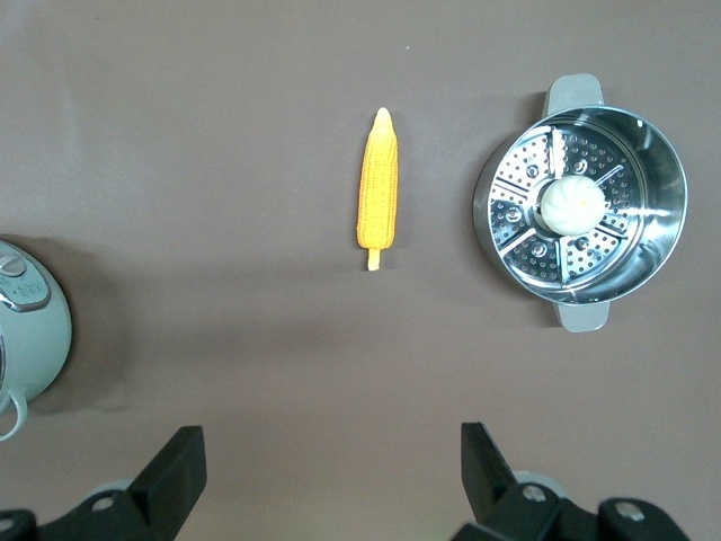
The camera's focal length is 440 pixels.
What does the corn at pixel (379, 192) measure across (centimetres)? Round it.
5cm
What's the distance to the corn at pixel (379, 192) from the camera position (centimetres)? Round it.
55cm
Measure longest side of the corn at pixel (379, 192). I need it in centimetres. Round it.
21cm
